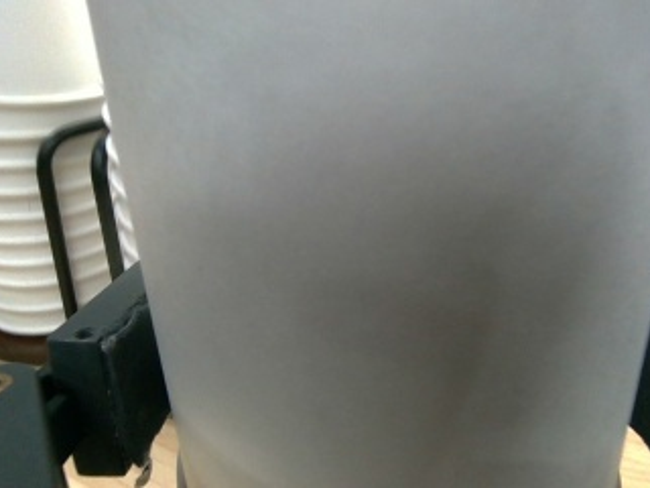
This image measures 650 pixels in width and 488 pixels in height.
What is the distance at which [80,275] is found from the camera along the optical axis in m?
0.239

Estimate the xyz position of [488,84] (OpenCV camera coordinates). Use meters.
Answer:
(0.014, -0.014, 0.037)

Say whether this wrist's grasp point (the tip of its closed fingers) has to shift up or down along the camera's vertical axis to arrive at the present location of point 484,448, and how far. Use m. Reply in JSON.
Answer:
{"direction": "down", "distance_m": 0.019}

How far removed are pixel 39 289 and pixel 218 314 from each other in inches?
9.00

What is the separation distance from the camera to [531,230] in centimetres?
4.3

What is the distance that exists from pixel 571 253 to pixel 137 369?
6.3 centimetres

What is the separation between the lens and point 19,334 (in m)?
0.250

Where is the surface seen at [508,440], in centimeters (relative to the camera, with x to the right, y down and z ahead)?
(2.3, 2.4, 5.3)

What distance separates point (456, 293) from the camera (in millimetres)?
45

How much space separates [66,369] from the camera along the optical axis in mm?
65

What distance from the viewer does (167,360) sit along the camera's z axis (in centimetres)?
6.5

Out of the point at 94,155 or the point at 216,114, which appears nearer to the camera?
the point at 216,114

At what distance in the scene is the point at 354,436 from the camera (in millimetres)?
52

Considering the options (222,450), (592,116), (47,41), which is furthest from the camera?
(47,41)

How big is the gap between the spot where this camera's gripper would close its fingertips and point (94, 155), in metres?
0.151

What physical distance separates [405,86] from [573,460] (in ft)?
0.176

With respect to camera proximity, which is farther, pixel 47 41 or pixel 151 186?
pixel 47 41

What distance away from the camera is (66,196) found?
21.7 cm

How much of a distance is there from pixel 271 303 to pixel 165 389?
0.041m

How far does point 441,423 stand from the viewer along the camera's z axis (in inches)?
2.01

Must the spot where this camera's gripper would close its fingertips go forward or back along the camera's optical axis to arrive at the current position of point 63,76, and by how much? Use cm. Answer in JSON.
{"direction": "forward", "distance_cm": 9.0}

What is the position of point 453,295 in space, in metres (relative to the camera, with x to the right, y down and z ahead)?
(0.013, 0.005, 0.045)

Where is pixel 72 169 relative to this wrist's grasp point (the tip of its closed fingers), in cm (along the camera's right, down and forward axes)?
(-13.4, -4.2, 10.2)

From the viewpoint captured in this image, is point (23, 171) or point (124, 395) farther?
point (23, 171)

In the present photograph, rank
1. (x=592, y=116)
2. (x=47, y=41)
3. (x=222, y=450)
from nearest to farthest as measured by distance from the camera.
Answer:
1. (x=592, y=116)
2. (x=222, y=450)
3. (x=47, y=41)

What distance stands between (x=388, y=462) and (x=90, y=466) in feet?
0.159
